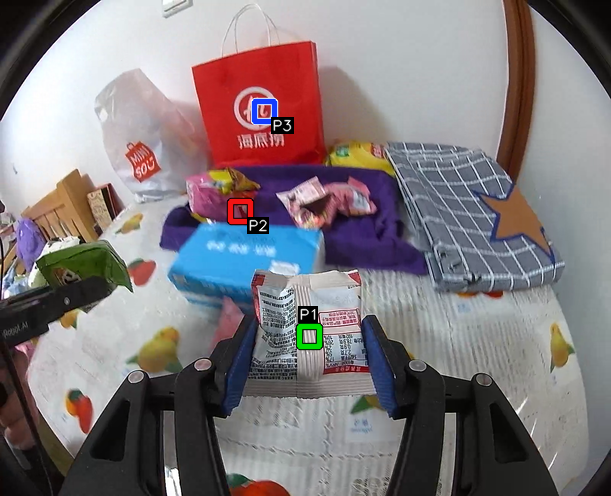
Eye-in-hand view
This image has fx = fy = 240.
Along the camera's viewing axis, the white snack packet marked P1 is 105 mm out.
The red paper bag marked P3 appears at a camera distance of 354 mm.
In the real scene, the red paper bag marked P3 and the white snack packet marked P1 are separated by 399 mm, point to point.
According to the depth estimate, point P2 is 349 mm from the camera.
